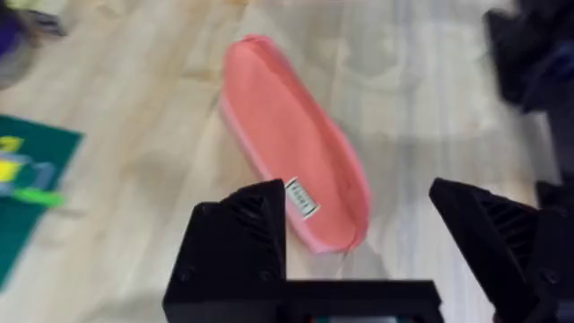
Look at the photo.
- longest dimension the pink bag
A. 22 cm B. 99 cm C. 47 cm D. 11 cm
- A
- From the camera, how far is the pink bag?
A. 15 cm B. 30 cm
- B
